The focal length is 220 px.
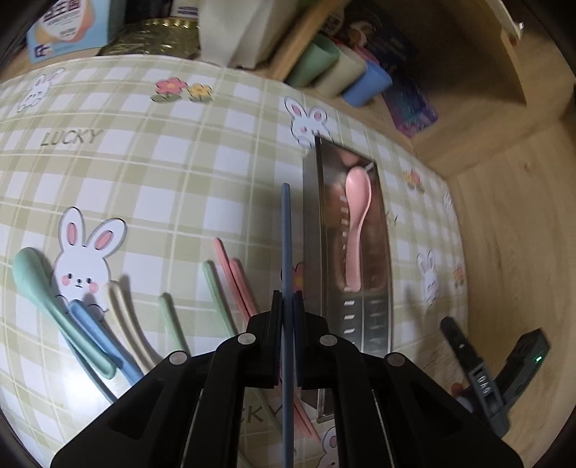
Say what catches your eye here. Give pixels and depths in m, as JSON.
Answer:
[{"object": "blue chopstick", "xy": [286, 252], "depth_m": 0.146}, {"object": "pink spoon", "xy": [355, 223], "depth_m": 0.246}]

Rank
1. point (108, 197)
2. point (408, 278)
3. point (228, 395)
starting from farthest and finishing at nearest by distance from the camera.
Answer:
point (408, 278) > point (108, 197) > point (228, 395)

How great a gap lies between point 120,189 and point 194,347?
15.3cm

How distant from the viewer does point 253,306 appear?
7.23 inches

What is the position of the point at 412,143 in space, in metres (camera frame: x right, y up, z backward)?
(0.345, 0.263, -0.497)

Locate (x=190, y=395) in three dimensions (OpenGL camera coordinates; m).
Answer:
(-0.030, -0.049, -0.052)

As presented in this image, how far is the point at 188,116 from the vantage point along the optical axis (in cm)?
20.3

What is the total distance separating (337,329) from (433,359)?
0.826ft

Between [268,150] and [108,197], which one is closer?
[108,197]

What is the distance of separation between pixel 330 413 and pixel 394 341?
150 millimetres

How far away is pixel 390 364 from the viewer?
2.27 inches

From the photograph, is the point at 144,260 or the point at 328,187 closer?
the point at 144,260

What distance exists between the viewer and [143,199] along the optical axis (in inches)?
6.47

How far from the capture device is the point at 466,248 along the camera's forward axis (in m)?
0.44

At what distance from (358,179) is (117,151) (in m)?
0.28

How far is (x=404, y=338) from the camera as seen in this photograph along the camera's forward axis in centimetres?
26.3

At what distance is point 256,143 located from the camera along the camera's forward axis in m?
0.23

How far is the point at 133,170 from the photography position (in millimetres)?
164
